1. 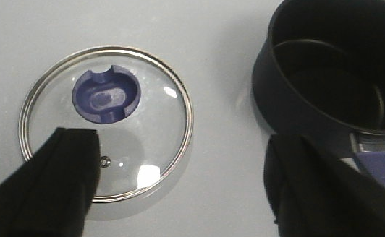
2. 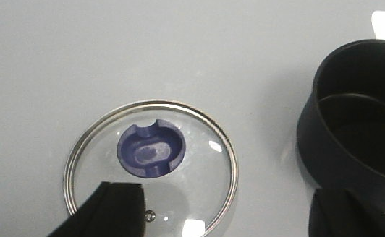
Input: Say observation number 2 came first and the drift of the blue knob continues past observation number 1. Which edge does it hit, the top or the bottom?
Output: the top
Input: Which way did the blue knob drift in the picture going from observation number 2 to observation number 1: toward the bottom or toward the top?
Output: toward the top
